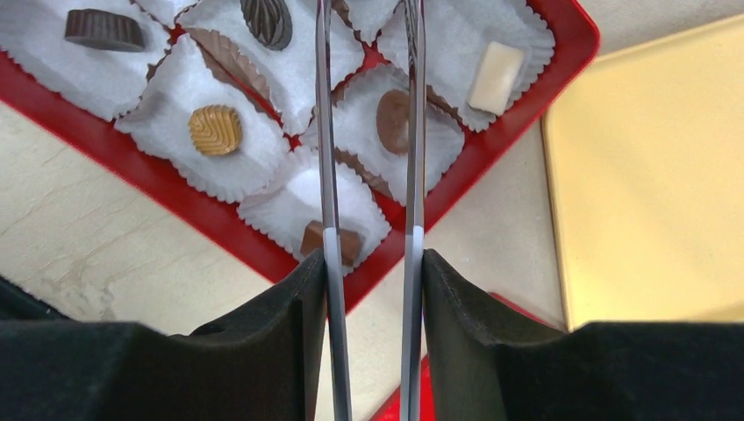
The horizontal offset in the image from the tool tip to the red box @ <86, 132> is 5.8 inches left.
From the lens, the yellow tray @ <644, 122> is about 9.5 inches away.
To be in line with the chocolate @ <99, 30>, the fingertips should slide 5.6 inches left.
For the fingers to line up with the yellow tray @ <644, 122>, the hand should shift 6.8 inches right.
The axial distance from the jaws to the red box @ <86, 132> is 2.8 inches.
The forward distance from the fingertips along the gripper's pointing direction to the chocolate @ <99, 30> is 4.6 inches.
